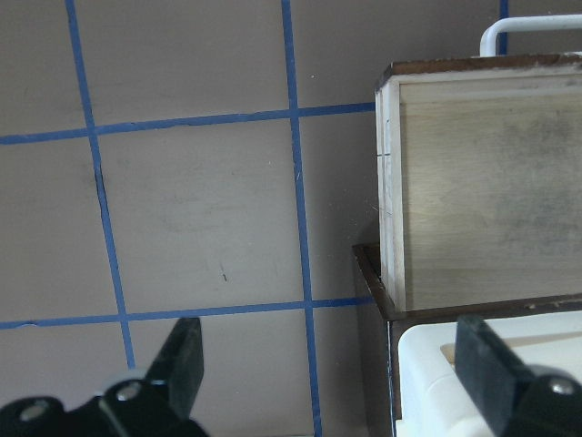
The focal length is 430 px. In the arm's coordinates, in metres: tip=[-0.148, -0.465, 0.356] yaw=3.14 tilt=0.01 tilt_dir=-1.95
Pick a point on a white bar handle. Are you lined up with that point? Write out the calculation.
White bar handle: at (550, 22)
Where the gripper would land: (313, 192)
Offset right in the image ≈ 0.190 m
Offset up in the image ≈ 0.153 m
Image right, in the arm's axes = (cos(yaw), sin(yaw)) = (cos(3.14), sin(3.14)) = (-1.000, 0.002)
Image up, in the arm's axes = (-sin(yaw), cos(yaw)) = (-0.002, -1.000)
Move = offset right × image right + offset up × image up = 0.190 × (-1.000, 0.002) + 0.153 × (-0.002, -1.000) = (-0.190, -0.153) m
Goal = tip + move = (-0.148, -0.465) + (-0.190, -0.153) = (-0.338, -0.618) m
Length of the move = √((-0.190)² + (-0.153)²) = 0.244 m
Lined up (within 0.02 m)? 0.244 ≥ 0.02, so no
